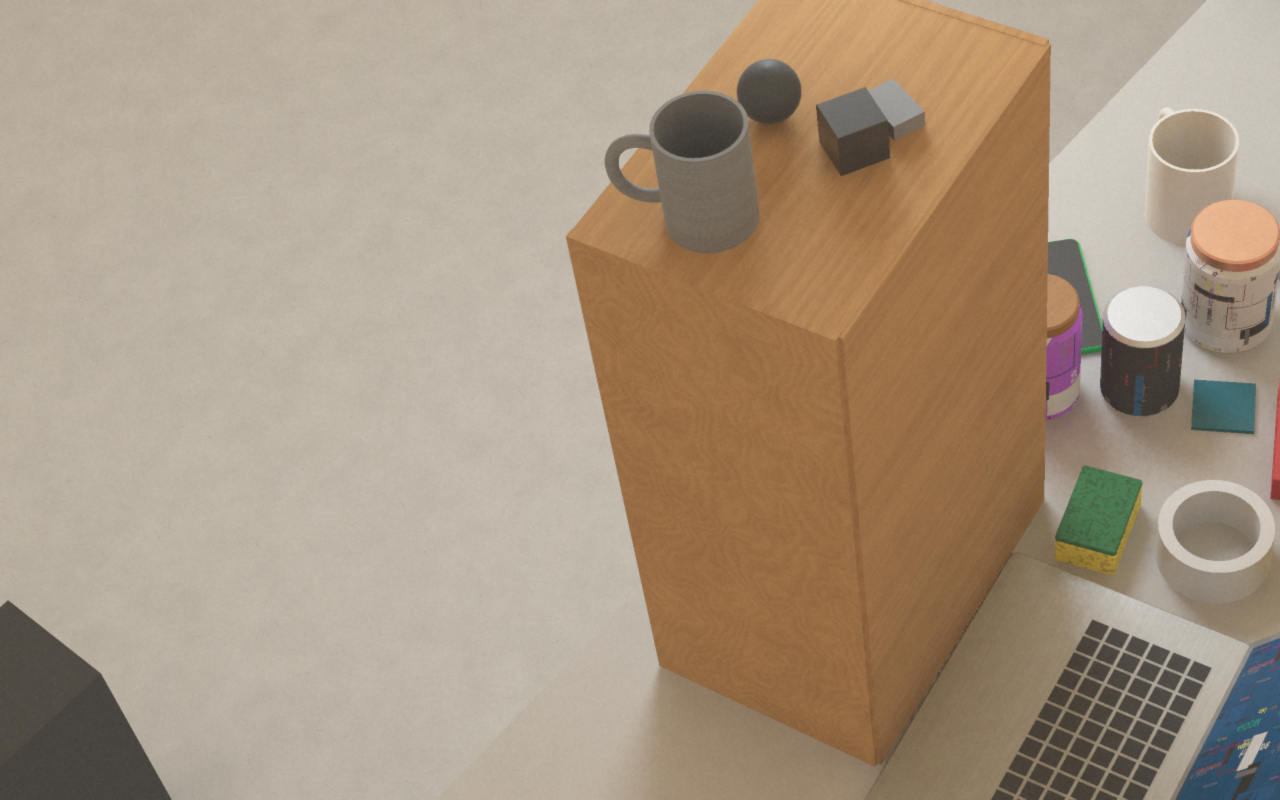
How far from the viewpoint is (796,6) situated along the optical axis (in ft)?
5.947

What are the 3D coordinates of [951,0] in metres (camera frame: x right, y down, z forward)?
(0.512, -0.657, 3.914)

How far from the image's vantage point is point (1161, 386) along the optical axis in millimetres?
2204

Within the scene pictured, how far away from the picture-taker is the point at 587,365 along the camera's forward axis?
11.551 feet

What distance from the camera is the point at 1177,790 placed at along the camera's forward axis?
1.976m

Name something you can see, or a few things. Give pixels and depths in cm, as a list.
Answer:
- mug [1188, 169]: 228.6 cm

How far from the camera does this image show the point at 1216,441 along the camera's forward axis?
7.257 feet

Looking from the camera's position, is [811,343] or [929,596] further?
[929,596]

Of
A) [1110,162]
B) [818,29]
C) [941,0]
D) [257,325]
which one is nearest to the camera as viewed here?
[818,29]

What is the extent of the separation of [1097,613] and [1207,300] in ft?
1.092

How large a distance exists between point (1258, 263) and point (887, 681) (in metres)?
0.549

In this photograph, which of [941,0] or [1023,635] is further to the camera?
[941,0]

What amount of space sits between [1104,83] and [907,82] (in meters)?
2.092

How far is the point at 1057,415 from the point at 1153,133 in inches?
12.05

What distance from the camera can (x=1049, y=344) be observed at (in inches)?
85.02

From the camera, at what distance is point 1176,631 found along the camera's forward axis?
2076 mm

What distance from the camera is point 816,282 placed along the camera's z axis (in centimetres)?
163.6

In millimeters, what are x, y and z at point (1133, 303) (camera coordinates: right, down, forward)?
(453, -89, 2185)
